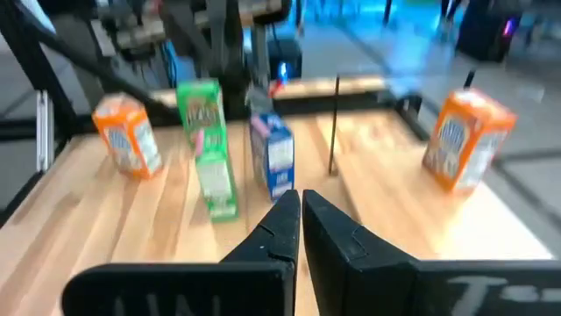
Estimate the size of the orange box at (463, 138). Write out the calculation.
True size ≈ 12.6 cm
Edge pixels: (438, 180), (489, 97)
Apparent size = sqrt((489 - 438)^2 + (180 - 97)^2) = 97 px
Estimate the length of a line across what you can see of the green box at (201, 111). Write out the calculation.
True size ≈ 8.1 cm
Edge pixels: (180, 115), (223, 109)
Apparent size = sqrt((223 - 180)^2 + (115 - 109)^2) = 43 px
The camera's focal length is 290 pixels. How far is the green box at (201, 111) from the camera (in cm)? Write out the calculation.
Distance = focal length * true size / apparent size = 290 * 8.1 / 43 = 54.6 cm
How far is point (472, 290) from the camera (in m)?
0.036
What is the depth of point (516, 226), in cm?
35.1
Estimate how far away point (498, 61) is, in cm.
285.8
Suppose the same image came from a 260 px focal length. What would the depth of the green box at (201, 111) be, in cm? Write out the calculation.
Distance = focal length * true size / apparent size = 260 * 8.1 / 43 = 49.0 cm
